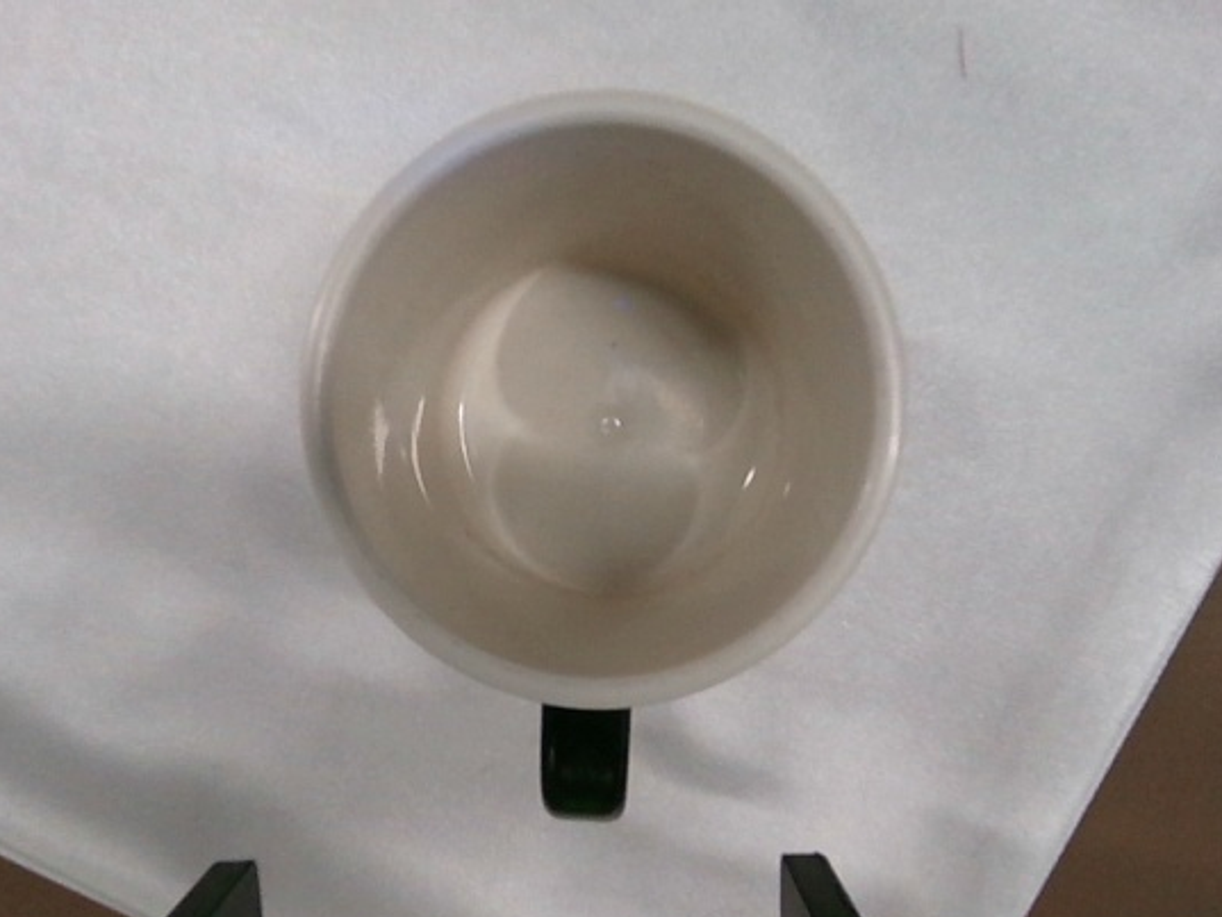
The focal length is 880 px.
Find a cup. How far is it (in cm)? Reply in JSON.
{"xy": [604, 392], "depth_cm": 21.4}
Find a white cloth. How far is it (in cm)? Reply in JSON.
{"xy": [124, 665], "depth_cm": 22.7}
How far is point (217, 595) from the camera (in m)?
0.225
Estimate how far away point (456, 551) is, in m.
0.204
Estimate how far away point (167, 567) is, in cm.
22.5
